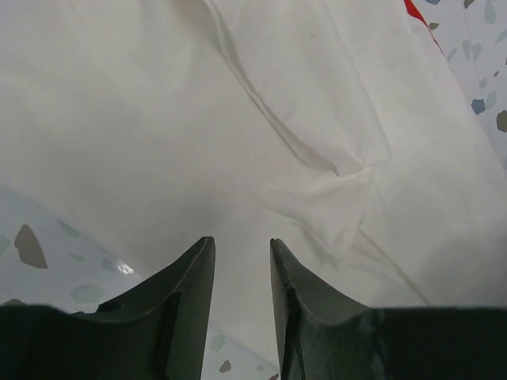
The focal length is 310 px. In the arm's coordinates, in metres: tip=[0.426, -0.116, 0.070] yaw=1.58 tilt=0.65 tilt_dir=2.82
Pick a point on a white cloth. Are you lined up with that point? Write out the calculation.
White cloth: pixel (159, 142)
Going straight down, the gripper lands at: (223, 211)
Error right in the image ≈ -0.037 m
Error up in the image ≈ 0.044 m
Image right, in the arm's axes = (cos(yaw), sin(yaw)) = (cos(1.58), sin(1.58)) = (-0.009, 1.000)
Image up, in the arm's axes = (-sin(yaw), cos(yaw)) = (-1.000, -0.009)
Move = error right × image right + error up × image up = -0.037 × (-0.009, 1.000) + 0.044 × (-1.000, -0.009) = (-0.044, -0.037) m
Goal = tip + move = (0.426, -0.116) + (-0.044, -0.037) = (0.382, -0.153) m
Distance to move = √((-0.044)² + (-0.037)²) = 0.057 m
Lined up (within 0.02 m)? 0.057 ≥ 0.02, so no
